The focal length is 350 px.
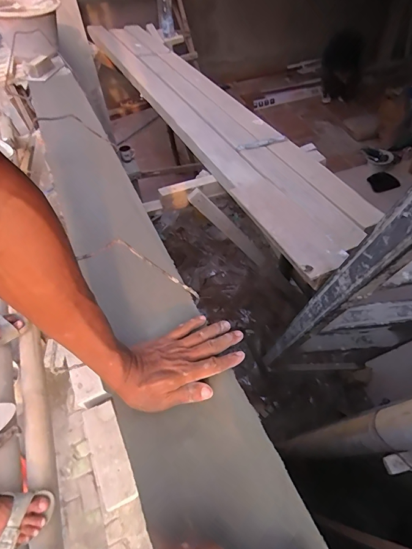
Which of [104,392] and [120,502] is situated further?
[104,392]

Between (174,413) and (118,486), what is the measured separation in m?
1.832

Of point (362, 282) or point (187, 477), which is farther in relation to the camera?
point (362, 282)

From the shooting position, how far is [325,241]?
998mm

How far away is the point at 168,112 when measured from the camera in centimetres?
157.9

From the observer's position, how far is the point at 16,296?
1.055 ft

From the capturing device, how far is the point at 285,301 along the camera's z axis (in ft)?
6.816

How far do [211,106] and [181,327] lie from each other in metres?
1.407

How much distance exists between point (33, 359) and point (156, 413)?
0.738 m

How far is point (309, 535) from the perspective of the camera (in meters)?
0.333

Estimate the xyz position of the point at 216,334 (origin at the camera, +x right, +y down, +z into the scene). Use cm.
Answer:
(1.4, 8.0, 46.8)

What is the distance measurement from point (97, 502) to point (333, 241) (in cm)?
193.2

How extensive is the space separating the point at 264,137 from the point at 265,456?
121.5 cm

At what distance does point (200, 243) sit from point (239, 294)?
0.655 metres

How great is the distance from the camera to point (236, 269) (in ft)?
7.612

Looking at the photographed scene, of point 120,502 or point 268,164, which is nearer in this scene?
point 268,164

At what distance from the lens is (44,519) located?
0.755 metres

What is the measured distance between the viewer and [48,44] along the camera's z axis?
3.673 feet

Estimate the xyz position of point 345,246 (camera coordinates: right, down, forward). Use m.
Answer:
(0.396, -0.079, 0.992)

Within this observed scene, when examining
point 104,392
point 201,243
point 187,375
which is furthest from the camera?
point 201,243

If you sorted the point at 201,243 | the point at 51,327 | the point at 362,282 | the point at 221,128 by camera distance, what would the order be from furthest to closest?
the point at 201,243 → the point at 221,128 → the point at 362,282 → the point at 51,327

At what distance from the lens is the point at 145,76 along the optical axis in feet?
5.635

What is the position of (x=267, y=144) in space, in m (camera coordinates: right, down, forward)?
(0.236, -0.499, 1.343)
